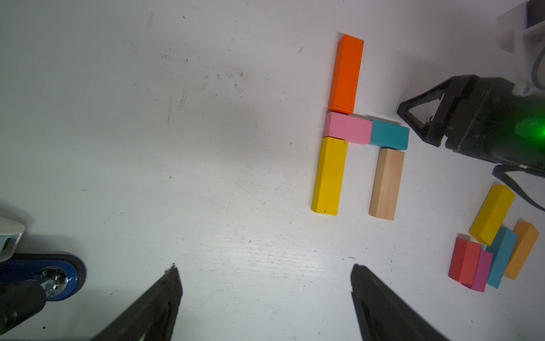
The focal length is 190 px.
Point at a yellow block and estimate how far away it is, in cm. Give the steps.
Location: (333, 151)
Endpoints: (317, 174), (342, 178)
Span in pixels = √((342 − 317)² + (178 − 174)²) = 25 px
Real span ≈ 3.2 cm
Depth = focal length × real span / span in pixels = 190 × 3.2 / 25 = 24.3 cm
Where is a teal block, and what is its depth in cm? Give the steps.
Location: (389, 135)
Endpoints: (388, 147), (391, 124)
Span in pixels = √((391 − 388)² + (147 − 124)²) = 23 px
Real span ≈ 2.9 cm
Depth = focal length × real span / span in pixels = 190 × 2.9 / 23 = 24.0 cm
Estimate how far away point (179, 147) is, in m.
0.21
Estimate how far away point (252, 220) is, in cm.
23.1
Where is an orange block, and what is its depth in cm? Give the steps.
Location: (350, 45)
Endpoints: (340, 112), (352, 36)
Span in pixels = √((352 − 340)² + (112 − 36)²) = 77 px
Real span ≈ 9.0 cm
Depth = focal length × real span / span in pixels = 190 × 9.0 / 77 = 22.2 cm
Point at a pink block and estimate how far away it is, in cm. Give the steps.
Location: (349, 128)
Endpoints: (325, 123), (371, 133)
Span in pixels = √((371 − 325)² + (133 − 123)²) = 47 px
Real span ≈ 6.2 cm
Depth = focal length × real span / span in pixels = 190 × 6.2 / 47 = 25.1 cm
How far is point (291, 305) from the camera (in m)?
0.24
